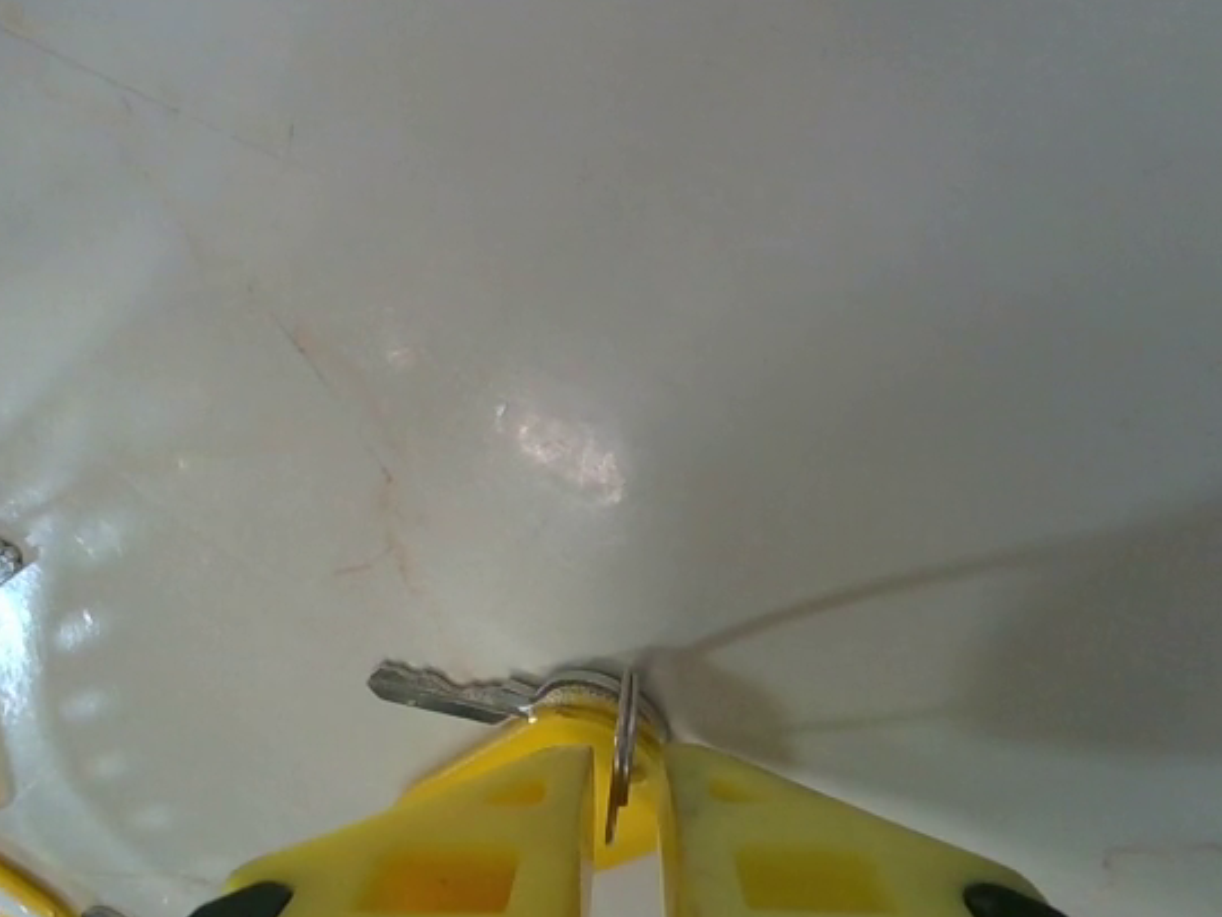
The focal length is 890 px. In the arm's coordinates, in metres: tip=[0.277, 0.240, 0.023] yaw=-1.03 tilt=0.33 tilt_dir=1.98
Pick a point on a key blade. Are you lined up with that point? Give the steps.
Key blade: pixel (446, 694)
Where the gripper would land: (642, 756)
Offset right in the picture ≈ -0.028 m
Offset up in the picture ≈ -0.003 m
Picture right, in the arm's axes = (cos(yaw), sin(yaw)) = (cos(-1.03), sin(-1.03)) = (0.515, -0.857)
Picture up, in the arm's axes = (-sin(yaw), cos(yaw)) = (0.857, 0.515)
Move = offset right · picture right + offset up · picture up = -0.028 · (0.515, -0.857) + (-0.003) · (0.857, 0.515) = (-0.017, 0.022) m
Goal = tip + move = (0.277, 0.240) + (-0.017, 0.022) = (0.260, 0.262) m
Length of the move = √((-0.017)² + 0.022²) = 0.028 m
Lined up (within 0.02 m)? 0.028 ≥ 0.02, so no
